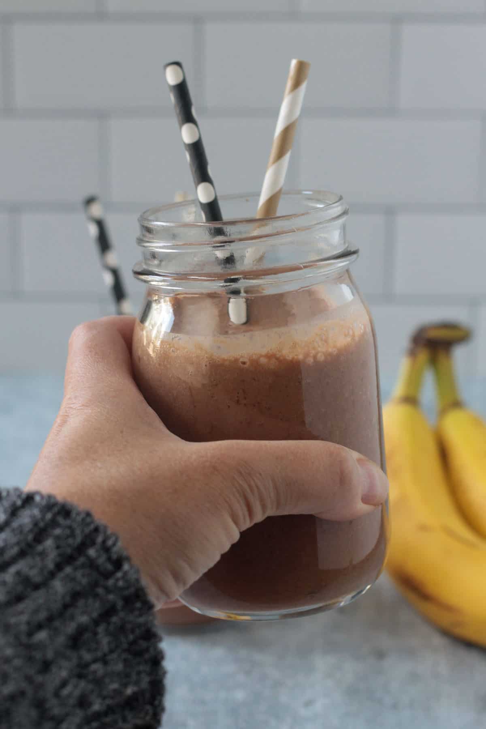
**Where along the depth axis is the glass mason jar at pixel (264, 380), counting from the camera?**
It's 364 millimetres away.

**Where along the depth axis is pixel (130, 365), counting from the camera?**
It's 408 millimetres away.

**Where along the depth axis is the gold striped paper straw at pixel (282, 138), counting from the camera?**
It's 368 millimetres away.

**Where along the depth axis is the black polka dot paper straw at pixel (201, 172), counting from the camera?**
It's 376 millimetres away.

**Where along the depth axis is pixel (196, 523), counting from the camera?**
It's 338 millimetres away.

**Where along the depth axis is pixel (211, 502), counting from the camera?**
It's 340 millimetres away.

